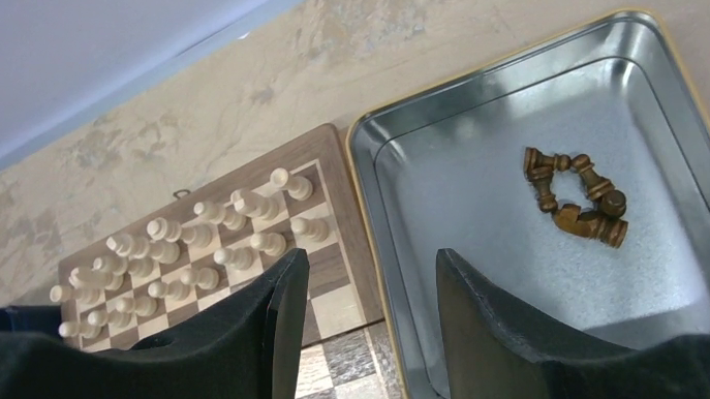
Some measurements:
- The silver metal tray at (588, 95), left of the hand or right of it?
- right
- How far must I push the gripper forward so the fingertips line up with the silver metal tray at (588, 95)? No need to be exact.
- 6 inches
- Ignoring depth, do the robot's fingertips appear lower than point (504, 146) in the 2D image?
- yes
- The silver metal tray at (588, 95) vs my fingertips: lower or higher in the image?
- higher
